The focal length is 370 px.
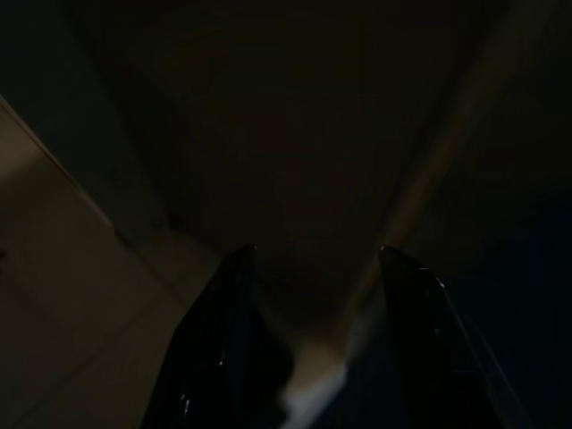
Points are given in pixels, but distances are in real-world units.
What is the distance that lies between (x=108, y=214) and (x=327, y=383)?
57.1 cm

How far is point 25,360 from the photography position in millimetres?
777

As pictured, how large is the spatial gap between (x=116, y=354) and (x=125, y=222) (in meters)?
0.286

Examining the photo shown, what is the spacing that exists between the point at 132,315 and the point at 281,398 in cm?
37.0

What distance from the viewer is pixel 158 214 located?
2.884 feet

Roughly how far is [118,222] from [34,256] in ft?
0.822

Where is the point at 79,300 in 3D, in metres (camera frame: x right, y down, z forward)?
(-0.468, 0.204, 0.814)

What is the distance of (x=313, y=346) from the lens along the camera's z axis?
0.758 meters

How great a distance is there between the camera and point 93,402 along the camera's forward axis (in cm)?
75.1

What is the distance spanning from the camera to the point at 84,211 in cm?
91.8

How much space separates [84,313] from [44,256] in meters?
0.183

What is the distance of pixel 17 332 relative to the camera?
2.601ft

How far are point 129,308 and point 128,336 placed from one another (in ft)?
0.194

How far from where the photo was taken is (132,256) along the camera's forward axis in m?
0.860

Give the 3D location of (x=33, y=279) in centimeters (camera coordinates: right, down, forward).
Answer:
(-58.6, 15.9, 83.3)

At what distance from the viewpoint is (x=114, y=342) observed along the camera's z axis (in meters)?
0.780

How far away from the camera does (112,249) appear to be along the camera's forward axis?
2.845ft

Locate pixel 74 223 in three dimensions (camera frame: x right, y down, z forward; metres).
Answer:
(-0.529, 0.033, 0.899)
